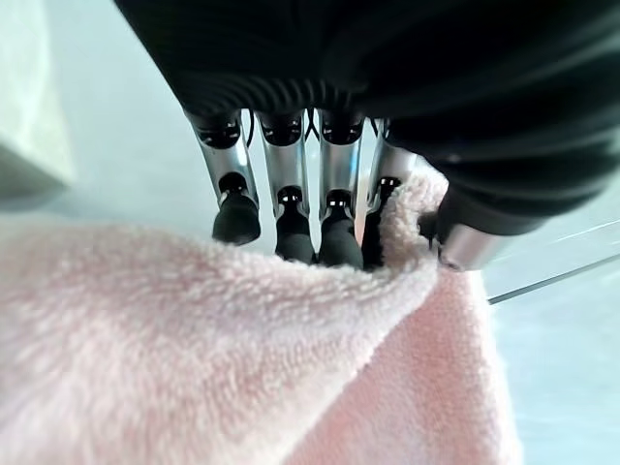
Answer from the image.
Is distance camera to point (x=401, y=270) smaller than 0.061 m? No
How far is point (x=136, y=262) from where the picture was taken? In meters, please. 0.07 m
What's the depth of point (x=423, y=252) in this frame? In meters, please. 0.11 m
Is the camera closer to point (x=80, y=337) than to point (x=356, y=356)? Yes
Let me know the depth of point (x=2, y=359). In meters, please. 0.06 m
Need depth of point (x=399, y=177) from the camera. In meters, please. 0.13 m
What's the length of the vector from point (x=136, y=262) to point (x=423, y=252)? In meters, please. 0.09 m
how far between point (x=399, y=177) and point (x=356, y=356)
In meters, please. 0.07 m
